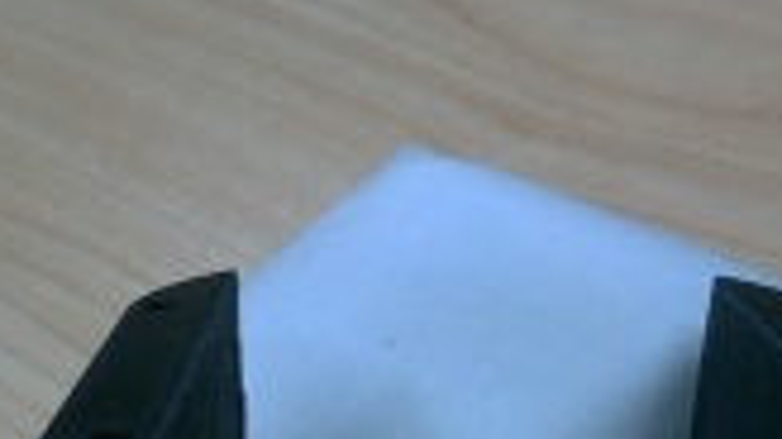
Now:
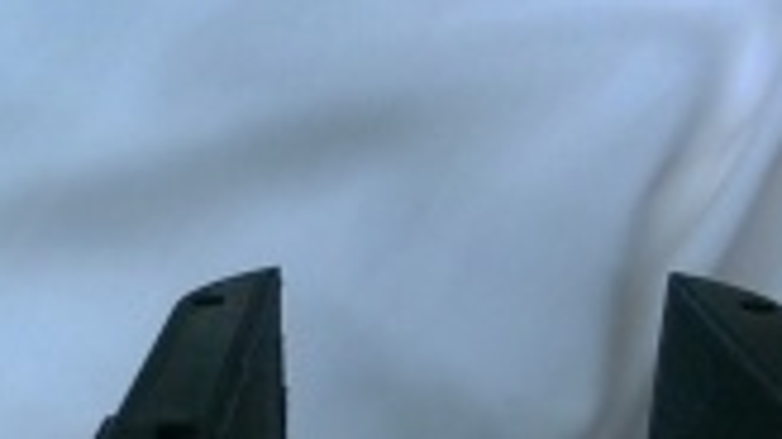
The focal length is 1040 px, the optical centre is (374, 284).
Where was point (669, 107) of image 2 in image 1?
out of view
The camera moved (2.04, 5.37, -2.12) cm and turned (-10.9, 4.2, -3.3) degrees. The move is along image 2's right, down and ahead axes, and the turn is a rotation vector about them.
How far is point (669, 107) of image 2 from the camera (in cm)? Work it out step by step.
Same point in image 1: out of view, so can't triangulate
Estimated depth ~ 14.5 cm
